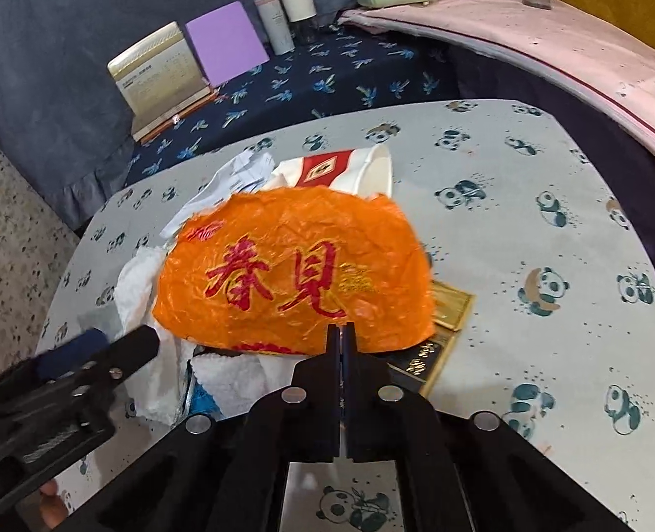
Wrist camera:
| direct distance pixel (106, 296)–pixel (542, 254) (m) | 0.393 |
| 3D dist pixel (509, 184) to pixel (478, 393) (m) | 0.159 |
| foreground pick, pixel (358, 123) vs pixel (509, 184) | pixel (509, 184) |
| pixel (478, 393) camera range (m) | 0.133 |
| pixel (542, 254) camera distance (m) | 0.162 |
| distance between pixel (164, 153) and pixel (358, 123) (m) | 0.399 |
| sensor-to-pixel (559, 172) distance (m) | 0.194 |
